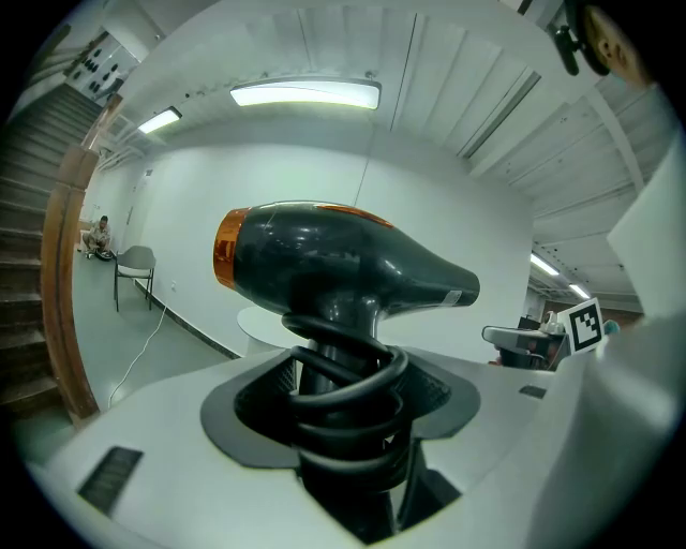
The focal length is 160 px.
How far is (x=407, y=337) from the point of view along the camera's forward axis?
3.939ft

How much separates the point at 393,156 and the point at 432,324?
150.9cm

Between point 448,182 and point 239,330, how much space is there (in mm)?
2342

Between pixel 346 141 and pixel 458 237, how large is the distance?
4.386 feet

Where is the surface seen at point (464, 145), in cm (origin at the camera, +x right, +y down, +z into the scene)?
(117.7, -124.0, 110.0)

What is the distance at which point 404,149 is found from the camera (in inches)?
48.94

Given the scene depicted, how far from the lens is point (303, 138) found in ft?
4.193

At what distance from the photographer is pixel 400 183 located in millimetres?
1240

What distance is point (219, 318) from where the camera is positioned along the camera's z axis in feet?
4.216

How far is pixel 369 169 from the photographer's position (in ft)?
4.104

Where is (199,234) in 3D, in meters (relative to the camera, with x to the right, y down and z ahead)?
(-1.453, -0.392, 1.303)

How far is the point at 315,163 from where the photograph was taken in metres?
1.268

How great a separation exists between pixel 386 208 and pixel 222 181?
1644 mm

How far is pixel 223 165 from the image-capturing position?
1308 millimetres
